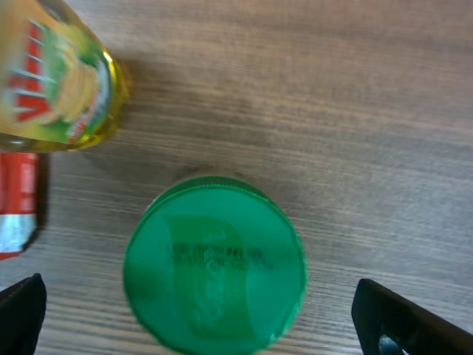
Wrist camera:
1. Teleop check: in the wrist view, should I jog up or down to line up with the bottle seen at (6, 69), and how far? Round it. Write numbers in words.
Up by six centimetres.
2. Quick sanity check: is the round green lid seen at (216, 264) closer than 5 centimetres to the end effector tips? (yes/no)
Yes.
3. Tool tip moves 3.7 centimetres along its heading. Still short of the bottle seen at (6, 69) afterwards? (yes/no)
No.
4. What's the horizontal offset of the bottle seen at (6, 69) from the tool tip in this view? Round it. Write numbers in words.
Left by five centimetres.
